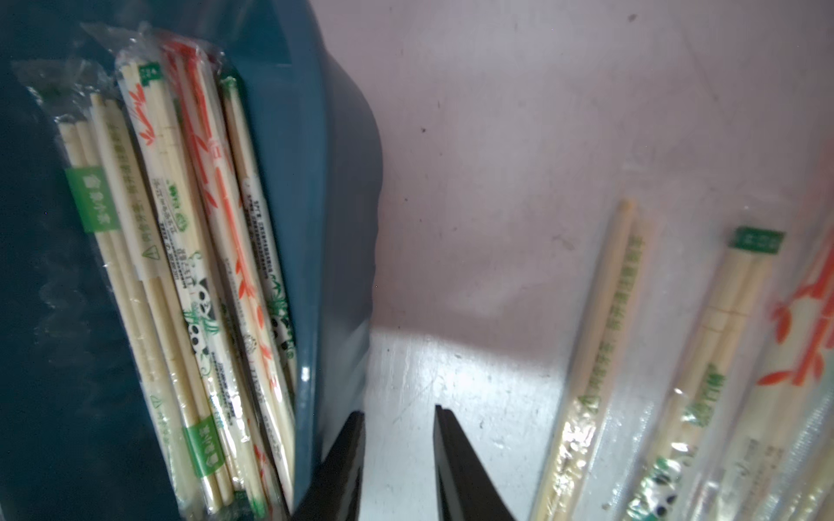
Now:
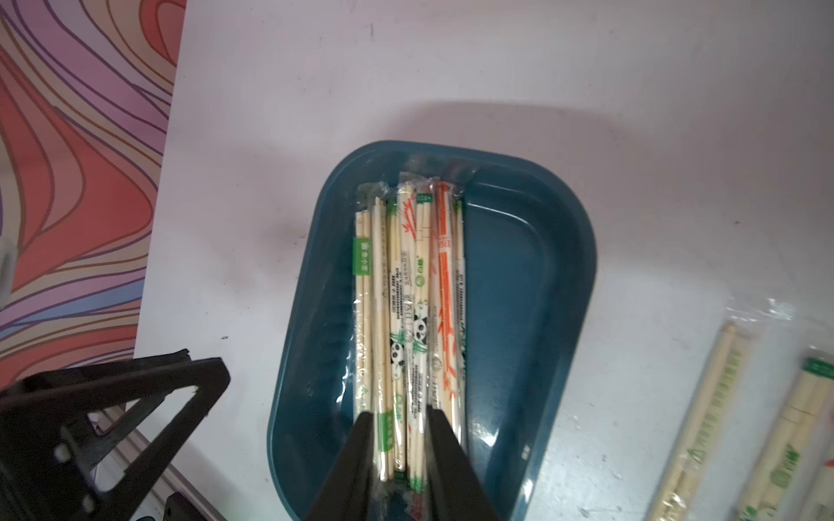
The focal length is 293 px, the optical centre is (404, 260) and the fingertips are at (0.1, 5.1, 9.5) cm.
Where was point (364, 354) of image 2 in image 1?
[146, 351]
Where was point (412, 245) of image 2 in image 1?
[160, 165]
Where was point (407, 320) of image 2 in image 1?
[190, 287]
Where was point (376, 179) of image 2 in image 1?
[61, 52]
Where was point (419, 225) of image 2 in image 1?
[157, 127]
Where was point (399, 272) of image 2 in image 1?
[165, 216]
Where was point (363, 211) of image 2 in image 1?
[71, 121]
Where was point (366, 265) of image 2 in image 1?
[106, 213]
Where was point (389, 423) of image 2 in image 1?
[206, 436]
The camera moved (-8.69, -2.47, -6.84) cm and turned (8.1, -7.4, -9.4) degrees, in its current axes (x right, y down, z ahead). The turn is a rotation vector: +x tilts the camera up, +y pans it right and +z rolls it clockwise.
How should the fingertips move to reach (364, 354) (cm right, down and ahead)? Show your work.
Same point in image 1: (146, 351)
Lens distortion: small
Corrected for the turn = (146, 351) rotated by (-8.1, 7.4, 9.4) degrees = (184, 348)
Shift in x = 184 - 364 = -180 px
Pixels from centre = 184 - 404 = -220 px
Depth = (focal length * move right - pixels from centre * move ahead) / shift = (293 * (-8.69) - (-220) * (-6.84)) / (-180) = (-2546.17 - 1504.8) / (-180) = -4050.97 / (-180) = 22.5 cm
Right of the camera: about -3.1 cm
Down from the camera: about 6.8 cm
Offset = (right, down, depth) - fingertips = (-3.1, 6.8, 22.5) - (0.1, 5.1, 9.5) = (-3.2, 1.7, 13.0) cm
Between the fingers? no
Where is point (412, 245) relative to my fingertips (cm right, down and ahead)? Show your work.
Same point in image 1: (160, 165)
Lens distortion: small
Corrected for the turn = (160, 165) rotated by (-8.1, 7.4, 9.4) degrees = (239, 184)
Shift in x = 239 - 412 = -173 px
Pixels from centre = 239 - 404 = -165 px
Depth = (focal length * move right - pixels from centre * move ahead) / shift = (293 * (-8.69) - (-165) * (-6.84)) / (-173) = (-2546.17 - 1128.6) / (-173) = -3674.77 / (-173) = 21.2 cm
Right of the camera = (x - centre x) * depth / focal length = (412 - 404) * 21.2 / 293 = 0.6 cm
Down from the camera = (y - centre y) * depth / focal length = (245 - 260) * 21.2 / 293 = -1.1 cm
Offset = (right, down, depth) - fingertips = (0.6, -1.1, 21.2) - (0.1, 5.1, 9.5) = (0.5, -6.2, 11.7) cm
Between the fingers? no
